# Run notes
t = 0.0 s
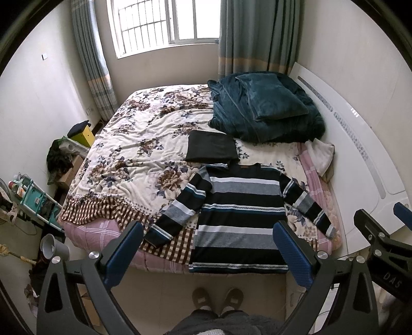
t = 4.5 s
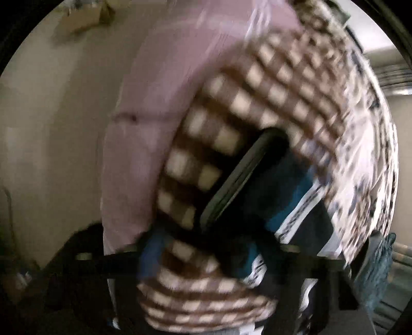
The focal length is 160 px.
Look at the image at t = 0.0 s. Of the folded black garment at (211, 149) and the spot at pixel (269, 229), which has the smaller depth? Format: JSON {"result": "spot at pixel (269, 229)"}
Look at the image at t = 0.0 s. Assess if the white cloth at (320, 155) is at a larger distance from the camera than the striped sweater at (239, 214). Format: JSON {"result": true}
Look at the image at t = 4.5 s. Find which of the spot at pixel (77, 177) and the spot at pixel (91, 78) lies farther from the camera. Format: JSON {"result": "spot at pixel (77, 177)"}
